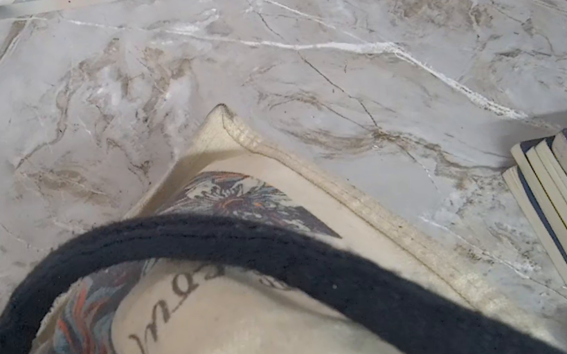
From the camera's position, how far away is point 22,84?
1.295 ft

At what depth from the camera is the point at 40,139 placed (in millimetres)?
372

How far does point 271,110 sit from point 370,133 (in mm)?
89

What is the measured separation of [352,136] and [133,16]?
0.238 metres

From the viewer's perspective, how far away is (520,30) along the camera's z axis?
0.553 meters

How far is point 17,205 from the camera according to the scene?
1.112 ft

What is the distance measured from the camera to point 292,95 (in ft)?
1.492

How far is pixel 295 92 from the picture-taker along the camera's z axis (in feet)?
1.498

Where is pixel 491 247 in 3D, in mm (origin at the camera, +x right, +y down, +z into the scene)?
(156, 55, 421)

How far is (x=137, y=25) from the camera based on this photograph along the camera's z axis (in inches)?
17.99

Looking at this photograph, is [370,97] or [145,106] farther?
[370,97]

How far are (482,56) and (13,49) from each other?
44.8 centimetres

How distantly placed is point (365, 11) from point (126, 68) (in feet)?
0.815

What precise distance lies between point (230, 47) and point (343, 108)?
0.389 feet

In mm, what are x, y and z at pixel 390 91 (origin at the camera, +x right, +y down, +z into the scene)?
(90, -70, 481)

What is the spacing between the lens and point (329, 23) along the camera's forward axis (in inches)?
20.03

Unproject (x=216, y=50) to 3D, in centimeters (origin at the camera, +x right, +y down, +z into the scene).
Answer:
(-6.8, -11.3, 46.2)

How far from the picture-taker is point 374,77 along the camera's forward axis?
485 mm

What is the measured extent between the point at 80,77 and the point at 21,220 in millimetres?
144
